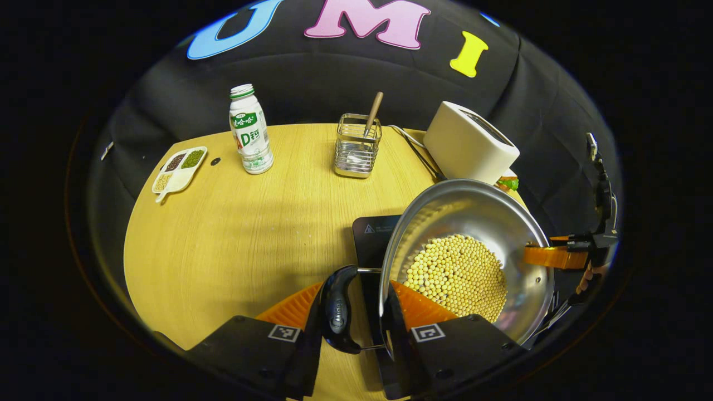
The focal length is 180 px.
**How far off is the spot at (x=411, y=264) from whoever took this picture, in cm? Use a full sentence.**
The spot at (x=411, y=264) lies at roughly 18.6 cm from the camera.

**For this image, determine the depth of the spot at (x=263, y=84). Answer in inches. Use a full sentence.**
The range from the camera to the spot at (x=263, y=84) is 14.0 in.

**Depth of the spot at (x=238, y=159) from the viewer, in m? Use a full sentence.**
Looking through the camera, the spot at (x=238, y=159) is about 0.339 m away.

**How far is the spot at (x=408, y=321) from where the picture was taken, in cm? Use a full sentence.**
In this image, the depth of the spot at (x=408, y=321) is roughly 7.5 cm.

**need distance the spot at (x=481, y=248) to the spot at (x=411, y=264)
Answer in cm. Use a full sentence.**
Taking depth into account, the spot at (x=481, y=248) and the spot at (x=411, y=264) are 12.5 cm apart.

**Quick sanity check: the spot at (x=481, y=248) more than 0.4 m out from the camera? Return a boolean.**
False

